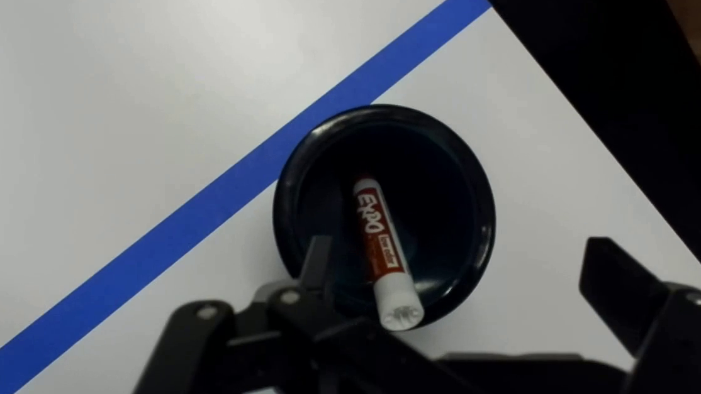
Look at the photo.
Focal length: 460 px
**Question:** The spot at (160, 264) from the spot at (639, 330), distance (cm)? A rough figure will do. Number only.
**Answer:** 25

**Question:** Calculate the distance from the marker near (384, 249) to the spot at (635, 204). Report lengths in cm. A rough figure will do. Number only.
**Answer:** 23

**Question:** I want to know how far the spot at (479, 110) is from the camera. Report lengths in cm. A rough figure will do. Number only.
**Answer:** 32

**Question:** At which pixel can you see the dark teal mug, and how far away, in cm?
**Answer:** (485, 224), 21 cm

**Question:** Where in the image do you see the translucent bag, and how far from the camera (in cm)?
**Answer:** Not in this picture.

